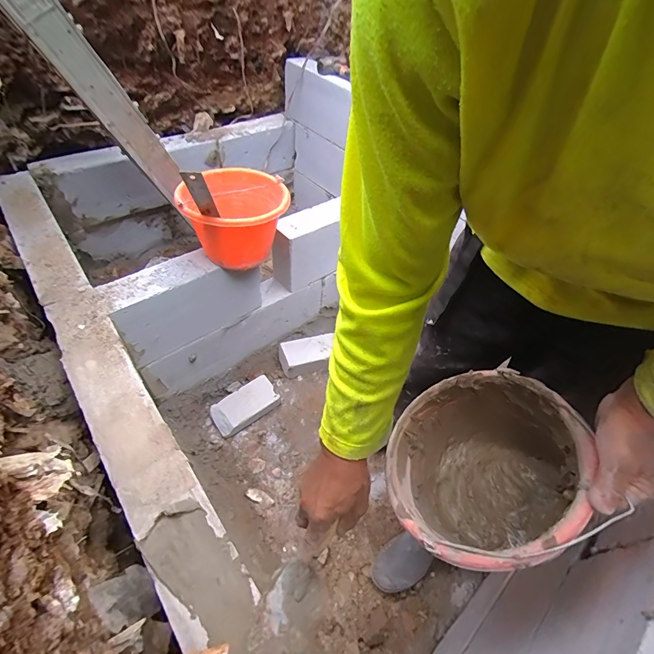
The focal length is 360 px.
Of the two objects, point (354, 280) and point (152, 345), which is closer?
point (354, 280)

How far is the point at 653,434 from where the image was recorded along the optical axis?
13.15 inches

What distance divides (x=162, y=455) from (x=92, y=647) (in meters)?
0.230

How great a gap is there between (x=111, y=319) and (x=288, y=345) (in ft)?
1.799

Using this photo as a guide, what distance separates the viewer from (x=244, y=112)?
1578 millimetres

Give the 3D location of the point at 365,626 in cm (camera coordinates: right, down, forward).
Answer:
(8.4, 65.2, 78.1)

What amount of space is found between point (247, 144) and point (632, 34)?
5.245 feet

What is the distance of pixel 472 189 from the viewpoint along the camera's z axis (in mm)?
244

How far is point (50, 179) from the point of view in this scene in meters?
1.155

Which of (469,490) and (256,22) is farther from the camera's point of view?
(256,22)

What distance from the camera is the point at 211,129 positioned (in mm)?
1483

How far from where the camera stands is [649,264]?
0.233m

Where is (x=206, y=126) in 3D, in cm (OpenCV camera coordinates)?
(-49.9, -83.3, 149.1)

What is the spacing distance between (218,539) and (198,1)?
1650mm

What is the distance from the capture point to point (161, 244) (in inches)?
60.57

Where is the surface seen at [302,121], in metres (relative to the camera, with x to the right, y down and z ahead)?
(-0.107, -0.897, 1.566)

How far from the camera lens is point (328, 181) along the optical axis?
5.655 ft

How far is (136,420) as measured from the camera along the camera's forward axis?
603 mm

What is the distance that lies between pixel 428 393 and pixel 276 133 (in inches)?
57.37

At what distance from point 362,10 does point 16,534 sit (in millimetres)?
457

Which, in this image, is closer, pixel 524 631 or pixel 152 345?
pixel 524 631

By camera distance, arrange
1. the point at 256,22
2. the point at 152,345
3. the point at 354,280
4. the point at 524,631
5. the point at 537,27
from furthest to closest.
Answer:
the point at 256,22 → the point at 152,345 → the point at 524,631 → the point at 354,280 → the point at 537,27

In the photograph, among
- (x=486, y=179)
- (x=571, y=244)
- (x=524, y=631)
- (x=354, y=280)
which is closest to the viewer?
(x=486, y=179)
